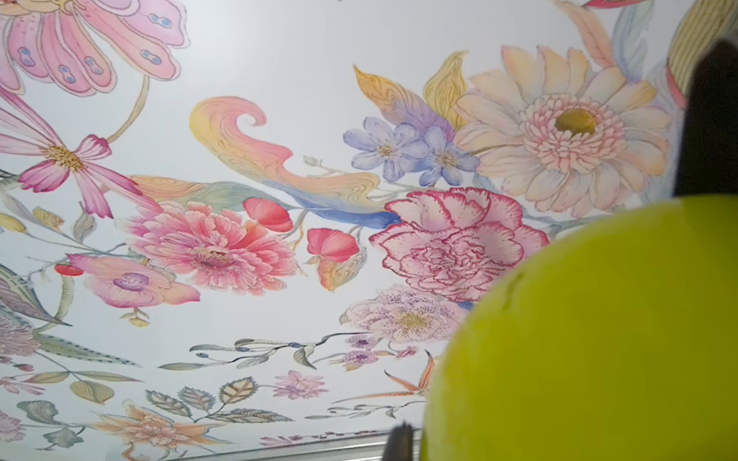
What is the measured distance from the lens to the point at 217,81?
0.760 feet

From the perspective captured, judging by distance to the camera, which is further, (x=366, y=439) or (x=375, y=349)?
(x=366, y=439)

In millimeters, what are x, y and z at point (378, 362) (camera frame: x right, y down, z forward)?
(14, 141, 517)

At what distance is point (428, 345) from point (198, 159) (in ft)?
1.00

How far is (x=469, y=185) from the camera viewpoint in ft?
0.91

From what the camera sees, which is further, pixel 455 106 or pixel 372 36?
pixel 455 106

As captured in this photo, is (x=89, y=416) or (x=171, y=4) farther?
(x=89, y=416)

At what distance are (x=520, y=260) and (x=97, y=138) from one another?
0.29 m

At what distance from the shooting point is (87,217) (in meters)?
0.33

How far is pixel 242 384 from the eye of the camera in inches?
22.62

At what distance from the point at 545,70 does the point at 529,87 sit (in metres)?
0.01

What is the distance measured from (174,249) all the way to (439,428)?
0.32 metres

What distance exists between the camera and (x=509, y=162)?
0.849ft

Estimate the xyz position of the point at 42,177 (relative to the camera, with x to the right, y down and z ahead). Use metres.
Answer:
(-0.198, -0.032, 0.295)

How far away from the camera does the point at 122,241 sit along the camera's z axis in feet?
1.14

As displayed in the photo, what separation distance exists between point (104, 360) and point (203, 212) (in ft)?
1.00

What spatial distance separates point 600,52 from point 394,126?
0.11 metres

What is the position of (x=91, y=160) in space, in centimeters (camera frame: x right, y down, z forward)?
(-16.2, -4.0, 28.1)

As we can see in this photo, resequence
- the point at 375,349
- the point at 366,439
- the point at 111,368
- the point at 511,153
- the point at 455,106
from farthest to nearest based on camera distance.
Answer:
the point at 366,439 > the point at 111,368 > the point at 375,349 > the point at 511,153 > the point at 455,106

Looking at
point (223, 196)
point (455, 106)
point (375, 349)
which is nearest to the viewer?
point (455, 106)

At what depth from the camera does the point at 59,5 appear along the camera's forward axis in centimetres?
20.4

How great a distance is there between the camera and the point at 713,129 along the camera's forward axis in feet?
0.25

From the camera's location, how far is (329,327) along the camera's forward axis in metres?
0.45
